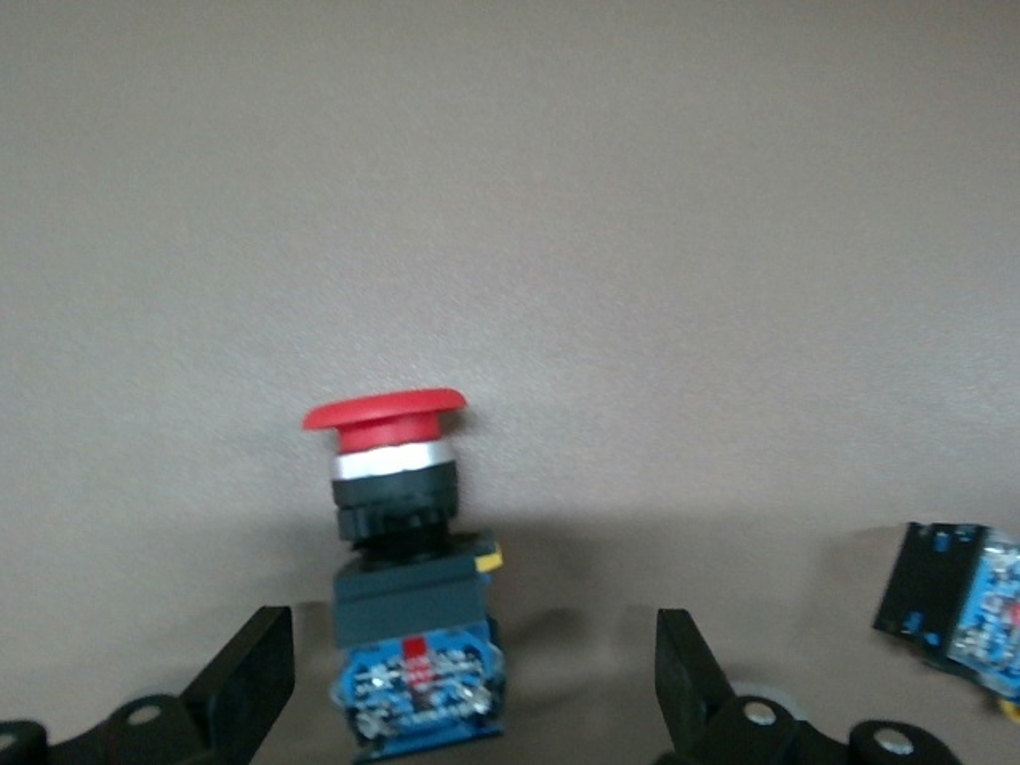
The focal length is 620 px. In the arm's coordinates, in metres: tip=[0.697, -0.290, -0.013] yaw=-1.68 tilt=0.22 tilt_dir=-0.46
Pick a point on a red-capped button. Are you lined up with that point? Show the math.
Red-capped button: at (391, 418)
Spot straight below the gripper: (476, 622)
Error right in the picture ≈ -0.019 m
Error up in the picture ≈ 0.053 m
Picture right, in the arm's axes = (cos(yaw), sin(yaw)) = (cos(-1.68), sin(-1.68)) = (-0.109, -0.994)
Picture up, in the arm's axes = (-sin(yaw), cos(yaw)) = (0.994, -0.109)
Move = error right × picture right + error up × picture up = -0.019 × (-0.109, -0.994) + 0.053 × (0.994, -0.109) = (0.055, 0.013) m
New position = tip + move = (0.697, -0.290) + (0.055, 0.013) = (0.752, -0.277) m
Length of the move = √(0.055² + 0.013²) = 0.057 m
Lined up (within 0.02 m)? 0.057 ≥ 0.02, so no
